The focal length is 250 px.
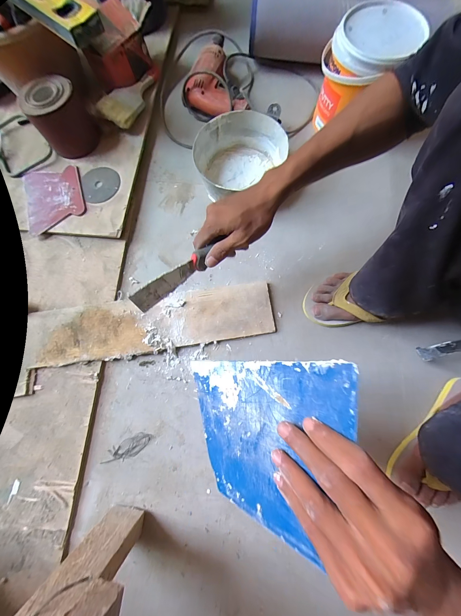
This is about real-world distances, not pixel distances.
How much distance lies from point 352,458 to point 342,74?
24.44 inches

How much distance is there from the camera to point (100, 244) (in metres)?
0.522

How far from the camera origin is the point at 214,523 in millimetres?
402

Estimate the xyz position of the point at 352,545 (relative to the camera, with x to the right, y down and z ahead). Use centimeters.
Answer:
(7.3, 14.2, 14.9)

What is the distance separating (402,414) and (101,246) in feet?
2.174

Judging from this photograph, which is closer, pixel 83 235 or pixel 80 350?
pixel 80 350

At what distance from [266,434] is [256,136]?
60.5 centimetres

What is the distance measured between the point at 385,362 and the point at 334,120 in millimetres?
403

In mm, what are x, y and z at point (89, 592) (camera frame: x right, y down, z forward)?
(-148, 298, 262)

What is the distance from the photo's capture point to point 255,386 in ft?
0.769

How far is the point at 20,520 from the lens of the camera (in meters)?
0.403

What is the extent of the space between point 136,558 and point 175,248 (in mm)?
545

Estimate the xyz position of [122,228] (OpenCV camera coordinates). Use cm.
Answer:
(-22.6, -16.5, 51.9)

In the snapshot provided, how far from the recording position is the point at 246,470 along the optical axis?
247 mm

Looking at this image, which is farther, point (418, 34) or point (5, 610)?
point (418, 34)

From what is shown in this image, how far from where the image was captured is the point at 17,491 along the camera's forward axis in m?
0.413

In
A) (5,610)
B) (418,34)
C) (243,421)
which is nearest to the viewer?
(243,421)

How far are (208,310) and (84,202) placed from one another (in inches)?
13.95

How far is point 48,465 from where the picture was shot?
42.2cm

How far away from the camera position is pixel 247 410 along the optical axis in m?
0.243

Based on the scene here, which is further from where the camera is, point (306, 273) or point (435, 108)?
point (306, 273)

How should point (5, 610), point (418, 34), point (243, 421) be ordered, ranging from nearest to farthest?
point (243, 421)
point (5, 610)
point (418, 34)

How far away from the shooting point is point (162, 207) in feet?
1.836
